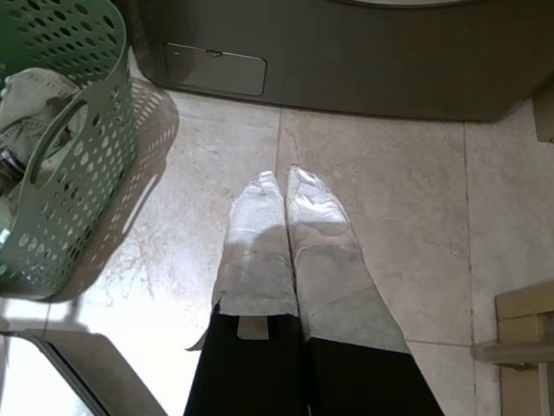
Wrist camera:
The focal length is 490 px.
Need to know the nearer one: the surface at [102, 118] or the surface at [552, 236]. The surface at [102, 118].
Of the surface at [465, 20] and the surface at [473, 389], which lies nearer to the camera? The surface at [465, 20].
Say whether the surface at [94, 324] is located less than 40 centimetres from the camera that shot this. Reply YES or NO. NO.
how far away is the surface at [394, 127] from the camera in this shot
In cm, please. 86.3 centimetres.
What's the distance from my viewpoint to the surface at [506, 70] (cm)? 71.0 centimetres.
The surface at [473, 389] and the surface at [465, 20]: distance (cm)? 52.4 centimetres.
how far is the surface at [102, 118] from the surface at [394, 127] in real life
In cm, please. 51.2 centimetres.
